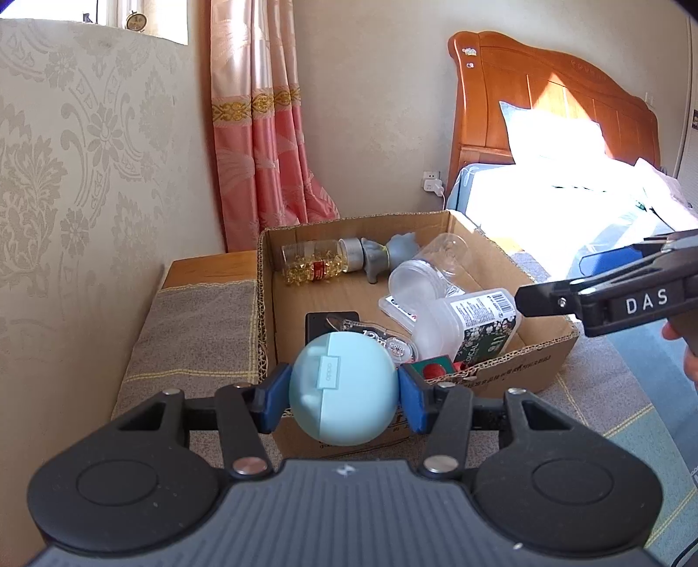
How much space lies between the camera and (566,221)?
0.829 meters

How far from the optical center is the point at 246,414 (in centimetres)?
8.4

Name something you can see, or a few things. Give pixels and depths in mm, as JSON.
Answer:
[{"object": "open brown cardboard box", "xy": [502, 380], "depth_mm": 213}]

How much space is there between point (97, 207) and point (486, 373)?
0.379 m

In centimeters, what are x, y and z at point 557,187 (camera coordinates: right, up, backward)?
(88.7, 44.1, -109.7)

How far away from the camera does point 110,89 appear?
24.0 cm

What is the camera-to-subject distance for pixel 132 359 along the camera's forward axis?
0.291 meters

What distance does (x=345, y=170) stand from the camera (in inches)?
53.80

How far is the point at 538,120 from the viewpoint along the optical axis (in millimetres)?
1113

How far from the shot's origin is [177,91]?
0.457 meters

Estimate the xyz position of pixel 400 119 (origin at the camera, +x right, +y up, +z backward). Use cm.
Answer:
(24.4, 76.0, -126.8)

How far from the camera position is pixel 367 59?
1.082 metres

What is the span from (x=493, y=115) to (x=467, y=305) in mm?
1276

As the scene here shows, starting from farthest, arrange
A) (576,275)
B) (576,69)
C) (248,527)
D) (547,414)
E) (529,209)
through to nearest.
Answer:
(576,69)
(529,209)
(576,275)
(547,414)
(248,527)

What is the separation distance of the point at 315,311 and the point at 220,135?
604 millimetres

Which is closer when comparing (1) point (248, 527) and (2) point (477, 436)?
(1) point (248, 527)

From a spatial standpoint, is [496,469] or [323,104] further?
[323,104]

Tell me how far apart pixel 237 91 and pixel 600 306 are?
79.3 centimetres
